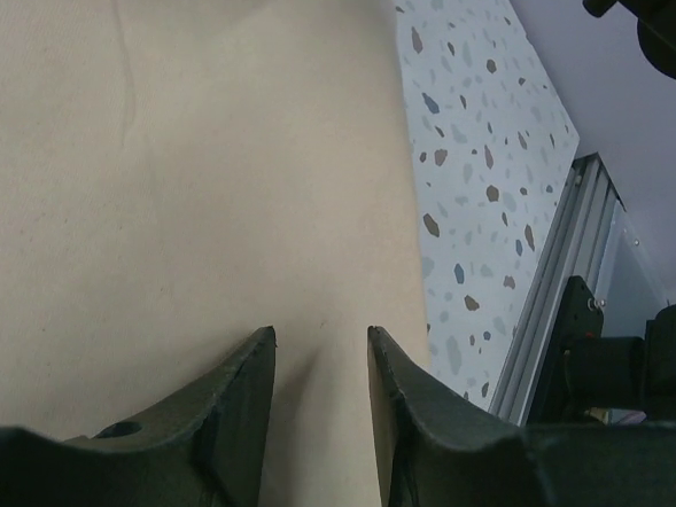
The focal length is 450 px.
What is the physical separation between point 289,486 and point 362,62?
0.579 feet

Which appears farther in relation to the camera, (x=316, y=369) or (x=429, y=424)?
(x=316, y=369)

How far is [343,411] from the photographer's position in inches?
6.51

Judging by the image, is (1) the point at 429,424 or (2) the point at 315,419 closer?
(1) the point at 429,424

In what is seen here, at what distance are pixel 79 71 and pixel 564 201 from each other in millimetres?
500

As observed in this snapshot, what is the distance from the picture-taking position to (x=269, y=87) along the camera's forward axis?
170 mm

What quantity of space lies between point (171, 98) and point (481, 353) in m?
0.292

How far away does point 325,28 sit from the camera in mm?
193

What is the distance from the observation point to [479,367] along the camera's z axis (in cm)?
34.2

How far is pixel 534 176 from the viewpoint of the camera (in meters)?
0.455

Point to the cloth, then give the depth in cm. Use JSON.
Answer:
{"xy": [178, 153], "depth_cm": 14.3}

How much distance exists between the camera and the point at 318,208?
0.176 m

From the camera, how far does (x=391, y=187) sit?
7.95 inches

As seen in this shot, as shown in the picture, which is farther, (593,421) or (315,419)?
(593,421)

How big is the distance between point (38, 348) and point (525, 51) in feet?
1.753

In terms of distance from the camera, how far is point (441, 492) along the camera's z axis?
51 millimetres

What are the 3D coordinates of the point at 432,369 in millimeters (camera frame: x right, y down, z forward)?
(65, 81, 308)

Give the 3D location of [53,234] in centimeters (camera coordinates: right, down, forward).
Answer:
(-7.6, -0.5, 11.9)
